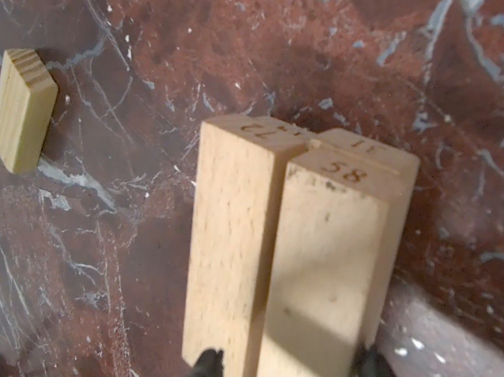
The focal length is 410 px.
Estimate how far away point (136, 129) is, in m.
0.17
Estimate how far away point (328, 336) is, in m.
0.09
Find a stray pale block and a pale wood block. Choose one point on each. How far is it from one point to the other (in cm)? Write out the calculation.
Stray pale block: at (25, 94), depth: about 19.8 cm
Pale wood block: at (346, 195), depth: about 8.5 cm
Offset in the image plane: about 14.2 cm
Depth offset = 19.8 - 8.5 = 11.3 cm
Total distance = sqrt(offset in the image plane^2 + depth offset^2) = sqrt(14.2^2 + 11.3^2) = 18.1 cm
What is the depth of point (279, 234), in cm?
9.6
